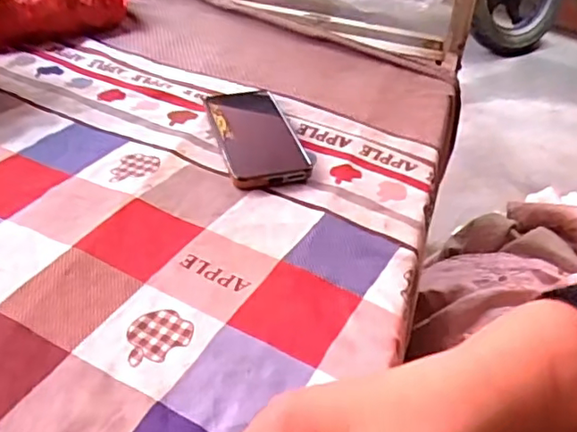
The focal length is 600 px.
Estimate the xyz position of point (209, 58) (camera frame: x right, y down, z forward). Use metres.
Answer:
(-0.099, -0.197, 0.746)

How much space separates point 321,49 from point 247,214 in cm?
36.0

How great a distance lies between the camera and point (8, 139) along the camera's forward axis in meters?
0.599

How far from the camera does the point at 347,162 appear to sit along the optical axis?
1.967 feet

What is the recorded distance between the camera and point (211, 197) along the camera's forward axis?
0.547 meters

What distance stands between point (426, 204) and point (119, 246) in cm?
28.0

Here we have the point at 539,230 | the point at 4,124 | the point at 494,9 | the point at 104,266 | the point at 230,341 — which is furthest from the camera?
the point at 494,9

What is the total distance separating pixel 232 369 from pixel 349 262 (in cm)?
14.0

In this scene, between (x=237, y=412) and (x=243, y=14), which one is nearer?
(x=237, y=412)

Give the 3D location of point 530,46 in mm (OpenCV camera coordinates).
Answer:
(736, -515, 1820)

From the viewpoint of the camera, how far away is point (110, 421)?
367mm

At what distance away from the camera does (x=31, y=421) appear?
363 millimetres

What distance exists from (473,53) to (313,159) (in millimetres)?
1232

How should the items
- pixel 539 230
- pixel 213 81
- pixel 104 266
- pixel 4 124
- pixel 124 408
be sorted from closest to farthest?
1. pixel 124 408
2. pixel 104 266
3. pixel 4 124
4. pixel 213 81
5. pixel 539 230

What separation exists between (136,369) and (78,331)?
54 millimetres

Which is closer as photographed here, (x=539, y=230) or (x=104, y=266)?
(x=104, y=266)

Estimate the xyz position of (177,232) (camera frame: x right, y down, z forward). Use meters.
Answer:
(-0.093, 0.014, 0.502)

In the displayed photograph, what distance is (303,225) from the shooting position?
20.51 inches

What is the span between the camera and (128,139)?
608mm

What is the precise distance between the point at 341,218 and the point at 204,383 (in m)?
0.205

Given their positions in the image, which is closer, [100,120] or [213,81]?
[100,120]

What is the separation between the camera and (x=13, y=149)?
0.582 metres

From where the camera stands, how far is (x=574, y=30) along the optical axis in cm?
183.8
